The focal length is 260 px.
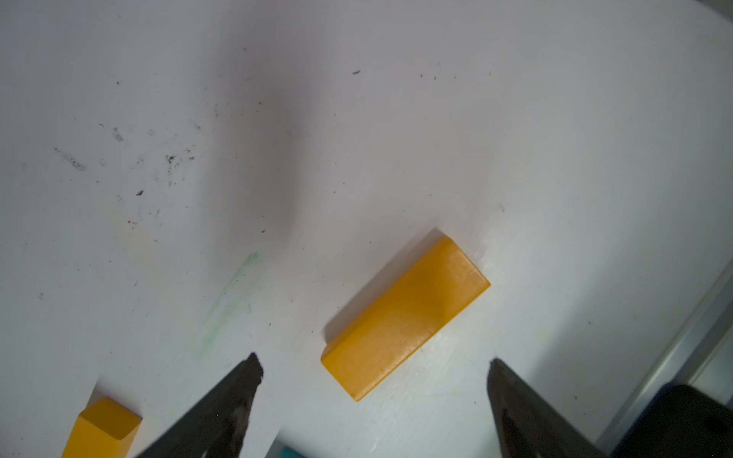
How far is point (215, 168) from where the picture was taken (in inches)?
5.78

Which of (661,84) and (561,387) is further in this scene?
(561,387)

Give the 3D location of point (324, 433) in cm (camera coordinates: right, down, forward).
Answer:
(-2.5, 11.8, 15.9)

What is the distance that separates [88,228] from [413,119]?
0.203m

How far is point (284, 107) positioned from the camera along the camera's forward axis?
0.140m

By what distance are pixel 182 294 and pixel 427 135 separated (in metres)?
0.168

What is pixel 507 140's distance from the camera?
132mm

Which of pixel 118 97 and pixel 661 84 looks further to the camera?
pixel 118 97

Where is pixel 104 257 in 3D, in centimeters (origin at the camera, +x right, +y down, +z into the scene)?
(-16.1, 1.7, 15.8)

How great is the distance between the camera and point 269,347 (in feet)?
0.512

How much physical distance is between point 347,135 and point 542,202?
108 mm

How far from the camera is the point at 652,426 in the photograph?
139 millimetres

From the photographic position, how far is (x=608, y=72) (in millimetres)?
125

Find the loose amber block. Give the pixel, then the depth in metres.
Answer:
(404, 317), 0.135 metres

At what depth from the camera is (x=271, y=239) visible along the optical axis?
14.9cm

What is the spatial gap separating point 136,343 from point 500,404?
205 mm

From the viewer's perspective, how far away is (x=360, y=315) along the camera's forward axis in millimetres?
146
